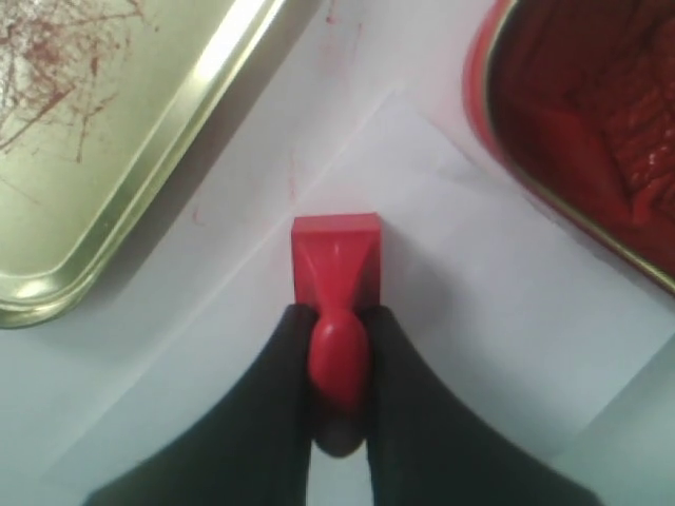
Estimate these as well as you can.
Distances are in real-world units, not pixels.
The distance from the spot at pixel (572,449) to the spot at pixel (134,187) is 13.3 cm.
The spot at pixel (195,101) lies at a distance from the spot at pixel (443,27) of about 5.7 cm.
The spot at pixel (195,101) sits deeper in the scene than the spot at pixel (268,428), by 4.2 cm.
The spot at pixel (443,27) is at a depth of 11.5 cm.
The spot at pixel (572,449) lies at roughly 14.2 cm from the camera.
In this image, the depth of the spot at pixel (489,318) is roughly 13.5 cm.
